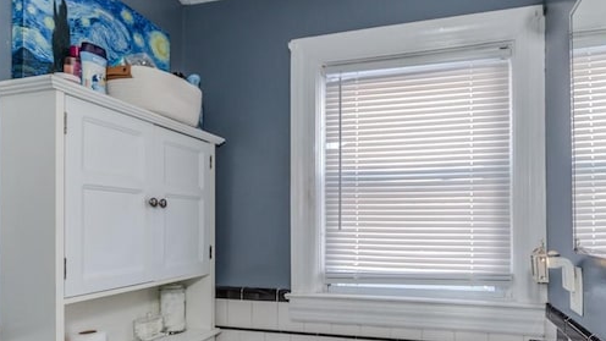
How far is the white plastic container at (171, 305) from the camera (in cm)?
163.5
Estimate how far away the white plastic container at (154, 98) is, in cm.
137.3
